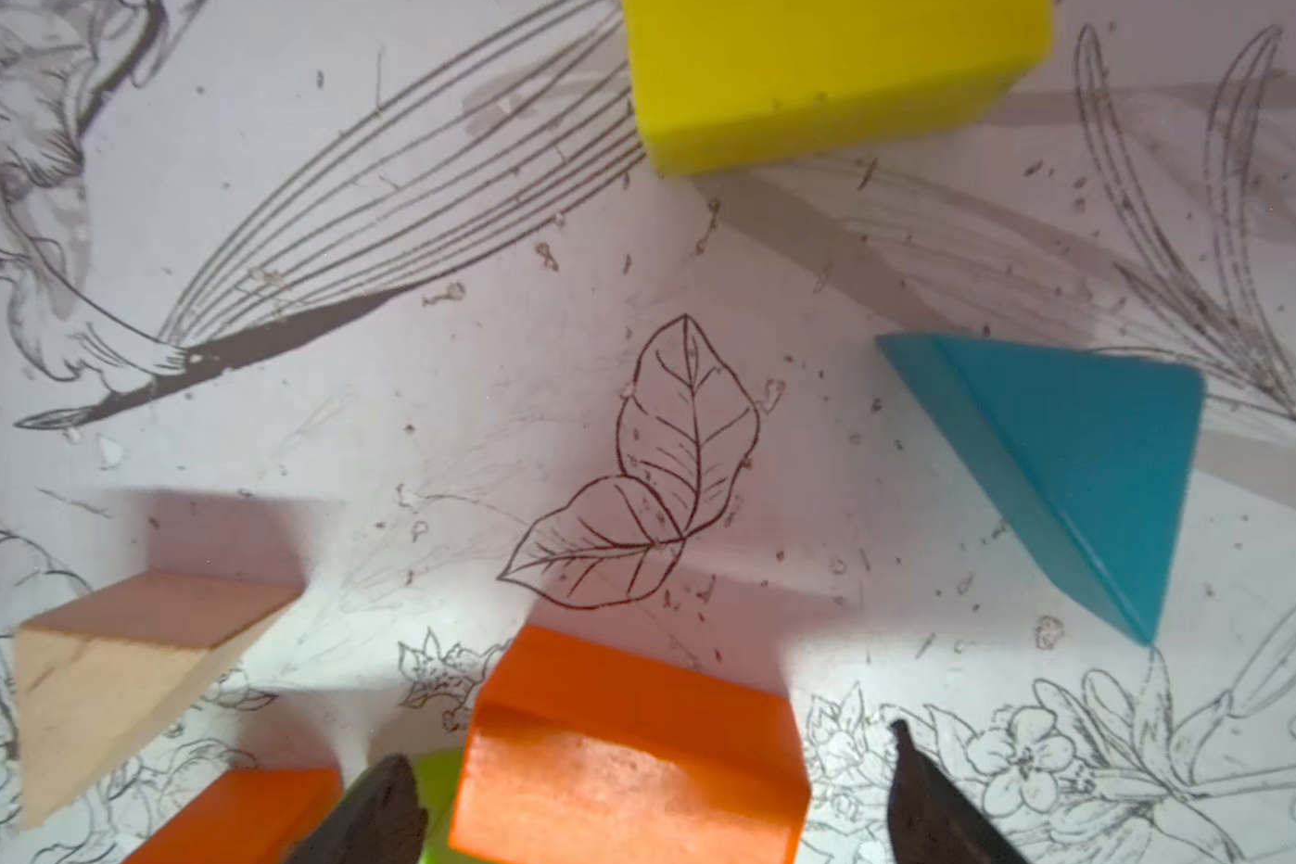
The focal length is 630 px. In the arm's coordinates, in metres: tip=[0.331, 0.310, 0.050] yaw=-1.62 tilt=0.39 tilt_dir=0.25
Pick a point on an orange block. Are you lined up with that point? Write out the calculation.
Orange block: pixel (634, 787)
Going straight down, the gripper lands at: (661, 743)
Gap right in the picture ≈ -0.005 m
Gap up in the picture ≈ -0.006 m
Picture right, in the arm's axes = (cos(yaw), sin(yaw)) = (cos(-1.62), sin(-1.62)) = (-0.049, -0.999)
Picture up, in the arm's axes = (-sin(yaw), cos(yaw)) = (0.999, -0.049)
Move = gap right · picture right + gap up · picture up = -0.005 · (-0.049, -0.999) + (-0.006) · (0.999, -0.049) = (-0.006, 0.005) m
Target = tip + move = (0.331, 0.310) + (-0.006, 0.005) = (0.325, 0.315) m
Length of the move = √((-0.006)² + 0.005²) = 0.008 m
Lined up (within 0.02 m)? 0.008 < 0.02, so yes
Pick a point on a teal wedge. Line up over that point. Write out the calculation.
Teal wedge: pixel (1065, 458)
Going straight down, the gripper lands at: (661, 743)
Gap right in the picture ≈ 0.062 m
Gap up in the picture ≈ 0.048 m
Picture right, in the arm's axes = (cos(yaw), sin(yaw)) = (cos(-1.62), sin(-1.62)) = (-0.049, -0.999)
Picture up, in the arm's axes = (-sin(yaw), cos(yaw)) = (0.999, -0.049)
Move = gap right · picture right + gap up · picture up = 0.062 · (-0.049, -0.999) + 0.048 · (0.999, -0.049) = (0.045, -0.064) m
Target = tip + move = (0.331, 0.310) + (0.045, -0.064) = (0.376, 0.246) m
Length of the move = √(0.045² + (-0.064)²) = 0.078 m
Lined up already (within 0.02 m)? 0.078 ≥ 0.02, so no
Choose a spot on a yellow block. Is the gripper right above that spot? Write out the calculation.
Yellow block: pixel (824, 18)
Going straight down, the gripper lands at: (661, 743)
Gap right in the picture ≈ 0.024 m
Gap up in the picture ≈ 0.107 m
Picture right, in the arm's axes = (cos(yaw), sin(yaw)) = (cos(-1.62), sin(-1.62)) = (-0.049, -0.999)
Picture up, in the arm's axes = (-sin(yaw), cos(yaw)) = (0.999, -0.049)
Move = gap right · picture right + gap up · picture up = 0.024 · (-0.049, -0.999) + 0.107 · (0.999, -0.049) = (0.106, -0.029) m
Target = tip + move = (0.331, 0.310) + (0.106, -0.029) = (0.437, 0.281) m
Length of the move = √(0.106² + (-0.029)²) = 0.110 m
Lined up (within 0.02 m)? 0.110 ≥ 0.02, so no
